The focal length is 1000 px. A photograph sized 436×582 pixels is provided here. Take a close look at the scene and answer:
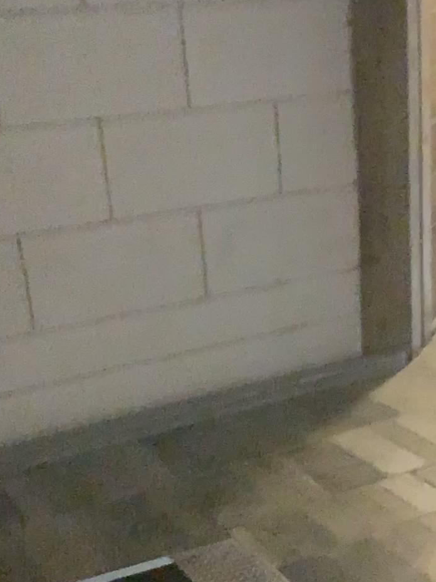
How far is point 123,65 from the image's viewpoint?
4.00 metres

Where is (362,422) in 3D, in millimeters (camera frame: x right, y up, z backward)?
(588, -535, -4009)

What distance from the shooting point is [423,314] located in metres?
4.87

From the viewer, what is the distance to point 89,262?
410 cm

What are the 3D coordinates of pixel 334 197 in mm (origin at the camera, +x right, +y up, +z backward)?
(528, 425, -4540)

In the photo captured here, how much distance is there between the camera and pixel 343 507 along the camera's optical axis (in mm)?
3320

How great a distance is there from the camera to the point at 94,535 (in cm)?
327

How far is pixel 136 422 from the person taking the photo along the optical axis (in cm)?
421

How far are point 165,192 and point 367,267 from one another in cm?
108

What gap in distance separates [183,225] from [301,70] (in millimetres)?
840

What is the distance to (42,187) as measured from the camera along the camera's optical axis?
395 cm

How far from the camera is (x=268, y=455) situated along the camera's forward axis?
378cm

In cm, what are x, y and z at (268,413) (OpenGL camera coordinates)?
(21, -52, -420)

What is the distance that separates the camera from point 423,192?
4.78 m
